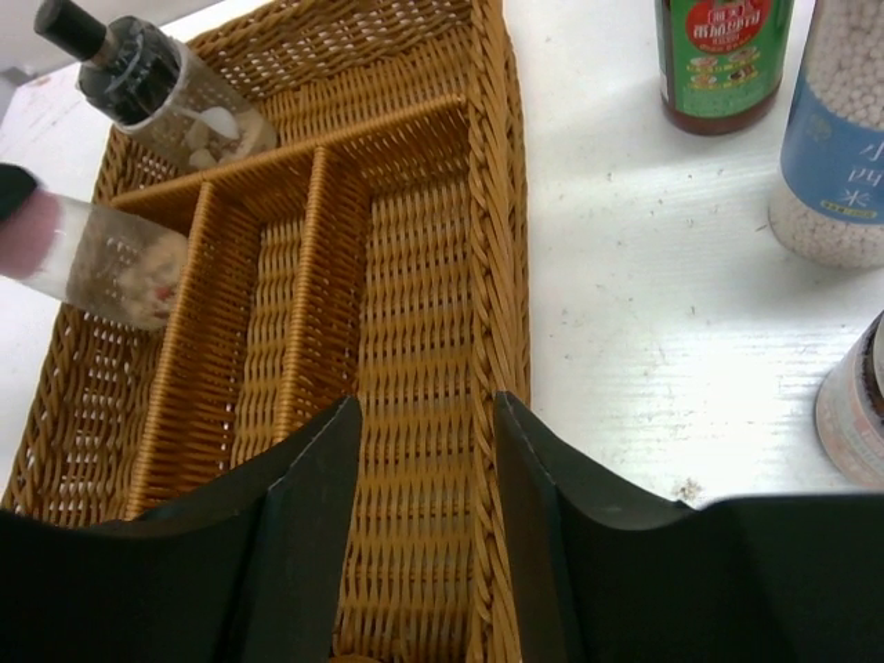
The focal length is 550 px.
Question: With respect to the gripper, is the tall bottle near <844, 154> located on the left or on the right?
Answer: right

Question: Tool tip moves 4 centimetres along its heading. Still short of the tall bottle near <844, 154> afterwards? Reply YES or NO.
Answer: YES

Question: Give the along-axis distance from the fingertip plane to the green bottle near <718, 64>. Roughly is fine.
Answer: 15 centimetres

Question: Say whether the jar near <861, 415> is less than 26 centimetres from the pincer tips. Reply YES or NO.
Answer: YES

